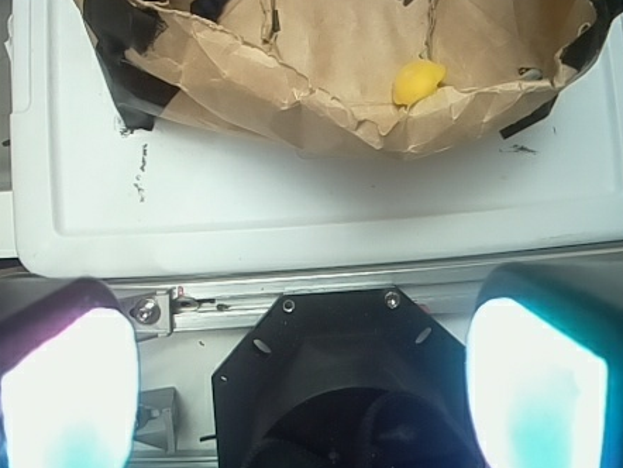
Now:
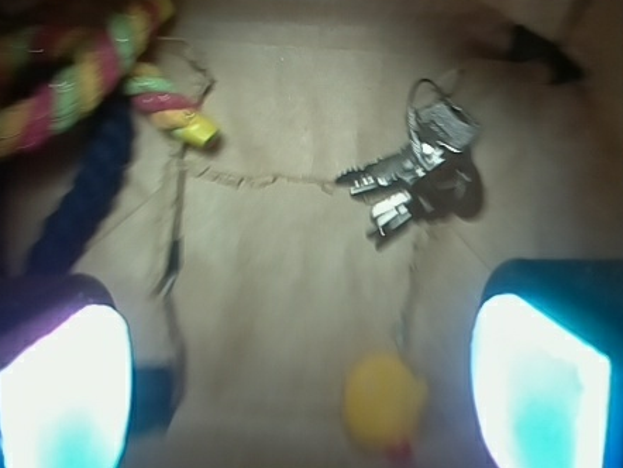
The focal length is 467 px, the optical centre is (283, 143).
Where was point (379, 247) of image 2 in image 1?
[406, 3]
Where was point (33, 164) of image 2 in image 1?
out of view
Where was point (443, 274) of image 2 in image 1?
[450, 15]
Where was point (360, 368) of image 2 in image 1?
[402, 73]
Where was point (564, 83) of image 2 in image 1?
out of view
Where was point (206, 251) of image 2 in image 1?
[293, 17]
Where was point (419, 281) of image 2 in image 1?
[435, 21]
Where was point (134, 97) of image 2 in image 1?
out of view
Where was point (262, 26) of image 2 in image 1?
out of view
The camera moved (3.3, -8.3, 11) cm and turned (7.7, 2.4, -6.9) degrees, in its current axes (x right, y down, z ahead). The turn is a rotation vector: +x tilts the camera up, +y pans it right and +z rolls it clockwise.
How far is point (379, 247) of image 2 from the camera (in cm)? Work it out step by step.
Same point in image 1: (406, 3)
Lens distortion: small
With the camera's turn undone = (406, 3) rotated by (-7.7, -2.4, 6.9) degrees = (394, 84)
Parallax in y = 84 − 247 = -163 px
Pixels from centre = 84 − 143 = -59 px
Depth = (focal length × move down − pixels from centre × move ahead) / parallax = (467 × (-8.3) − (-59) × 11) / (-163) = (-3876.1 − (-649)) / (-163) = -3227.1 / (-163) = 19.8 cm
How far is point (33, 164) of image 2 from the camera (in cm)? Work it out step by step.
Same point in image 1: out of view, so can't triangulate
Depth ≈ 19.4 cm
